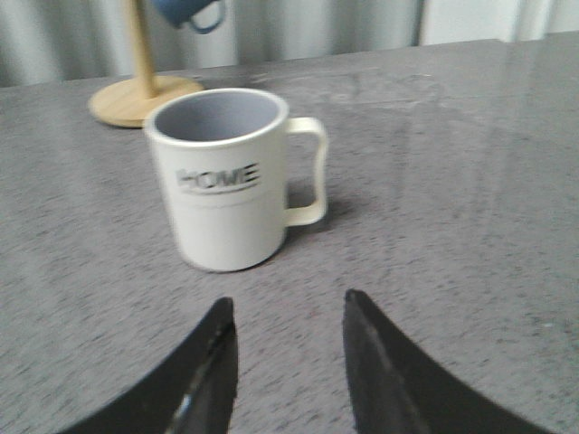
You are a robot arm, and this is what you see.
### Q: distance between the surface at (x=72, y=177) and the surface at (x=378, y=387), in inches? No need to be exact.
approx 15 inches

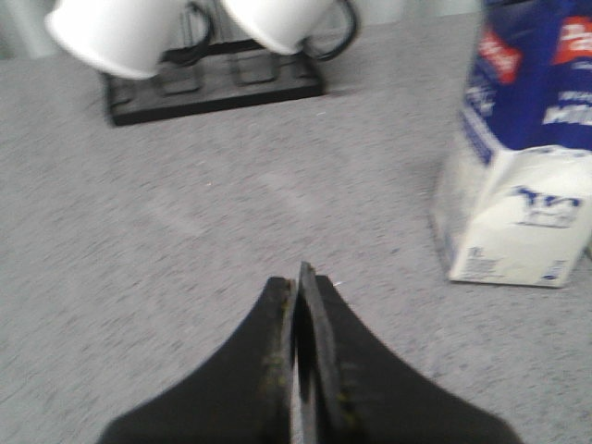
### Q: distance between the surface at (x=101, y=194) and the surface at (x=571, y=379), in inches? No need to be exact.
approx 14 inches

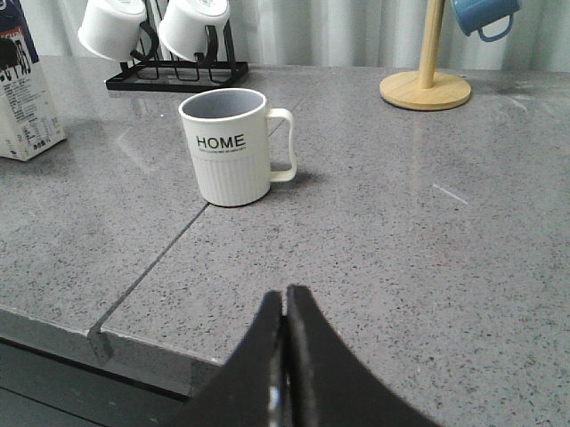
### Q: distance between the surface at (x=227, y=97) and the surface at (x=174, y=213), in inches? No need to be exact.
approx 5 inches

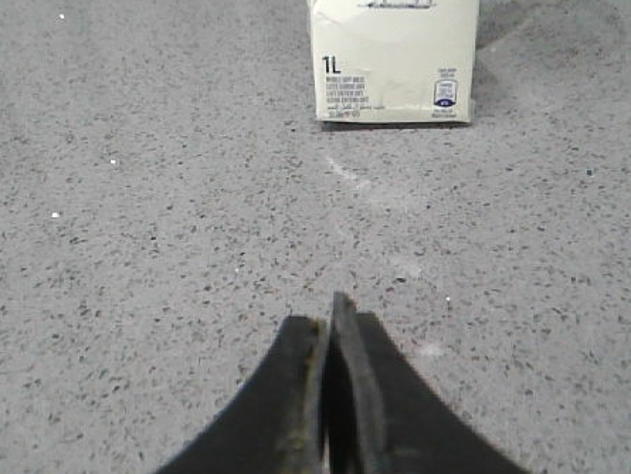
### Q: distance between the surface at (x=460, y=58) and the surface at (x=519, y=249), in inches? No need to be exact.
approx 4 inches

